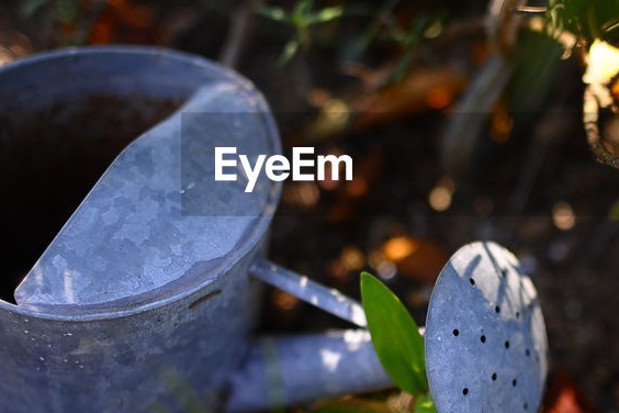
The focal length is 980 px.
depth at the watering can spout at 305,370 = 35.1 centimeters
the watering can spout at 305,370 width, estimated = 2.4 centimeters
